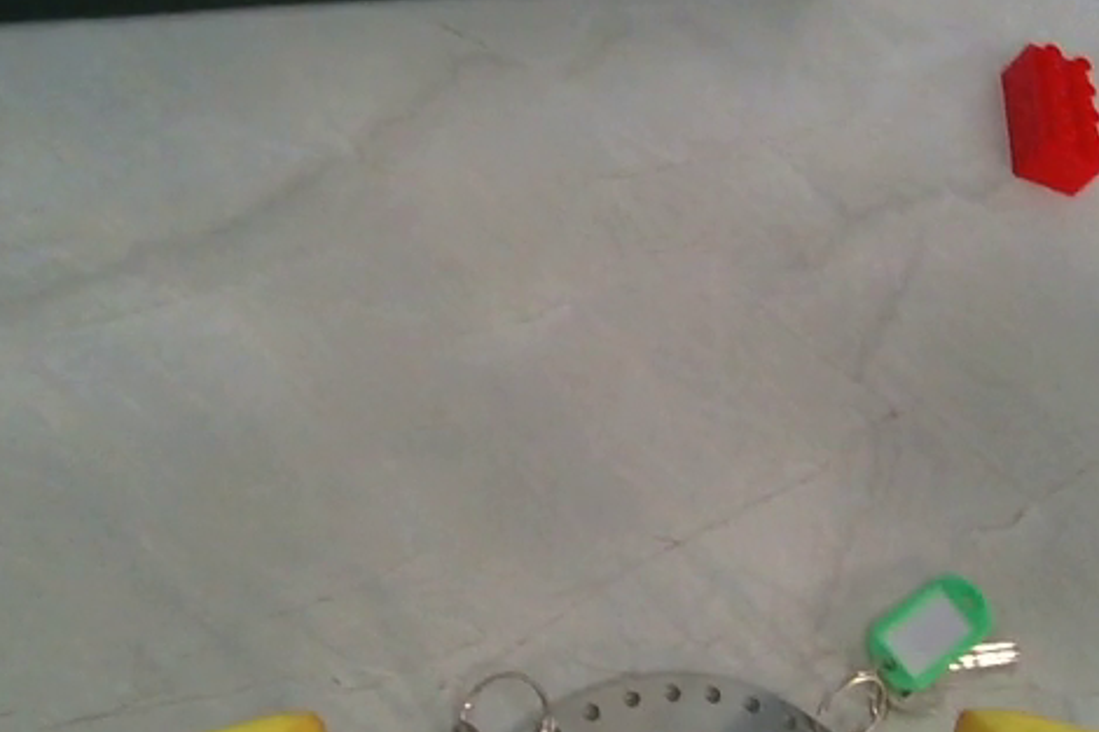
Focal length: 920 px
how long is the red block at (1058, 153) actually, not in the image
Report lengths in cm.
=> Around 6.4 centimetres long.
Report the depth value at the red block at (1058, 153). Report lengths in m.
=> It's 0.378 metres away.
